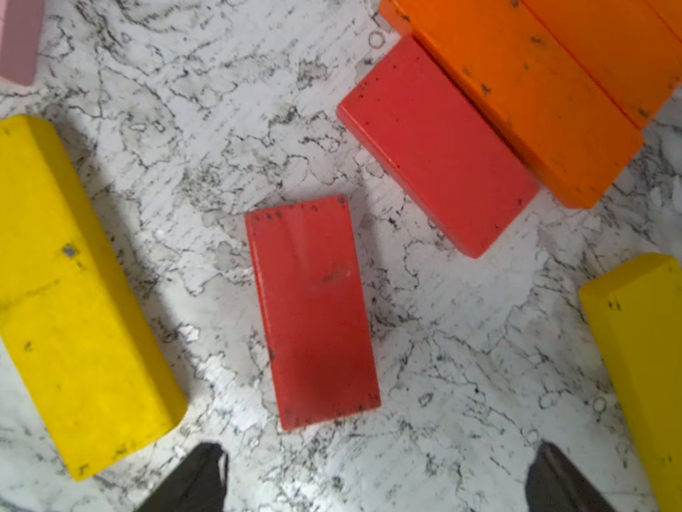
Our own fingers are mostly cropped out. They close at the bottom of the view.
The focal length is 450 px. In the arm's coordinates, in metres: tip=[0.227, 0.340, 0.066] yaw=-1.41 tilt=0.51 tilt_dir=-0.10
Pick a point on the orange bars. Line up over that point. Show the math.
Orange bars: pixel (565, 19)
Where the gripper would land: (364, 408)
Offset right in the picture ~ 0.061 m
Offset up in the picture ~ 0.111 m
Picture right, in the arm's axes = (cos(yaw), sin(yaw)) = (cos(-1.41), sin(-1.41)) = (0.160, -0.987)
Picture up, in the arm's axes = (-sin(yaw), cos(yaw)) = (0.987, 0.160)
Move = offset right * picture right + offset up * picture up = 0.061 * (0.160, -0.987) + 0.111 * (0.987, 0.160) = (0.119, -0.042) m
Target = tip + move = (0.227, 0.340) + (0.119, -0.042) = (0.346, 0.298) m
Distance to move = sqrt(0.119**2 + (-0.042)**2) = 0.126 m
Lined up to begin with (within 0.02 m)? 0.126 >= 0.02, so no
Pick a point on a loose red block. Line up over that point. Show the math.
Loose red block: pixel (313, 313)
Where the gripper would land: (364, 408)
Offset right in the picture ~ -0.015 m
Offset up in the picture ~ 0.027 m
Picture right, in the arm's axes = (cos(yaw), sin(yaw)) = (cos(-1.41), sin(-1.41)) = (0.160, -0.987)
Picture up, in the arm's axes = (-sin(yaw), cos(yaw)) = (0.987, 0.160)
Move = offset right * picture right + offset up * picture up = -0.015 * (0.160, -0.987) + 0.027 * (0.987, 0.160) = (0.024, 0.019) m
Target = tip + move = (0.227, 0.340) + (0.024, 0.019) = (0.251, 0.359) m
Distance to move = sqrt(0.024**2 + 0.019**2) = 0.031 m
Lined up to begin with (within 0.02 m)? 0.031 >= 0.02, so no
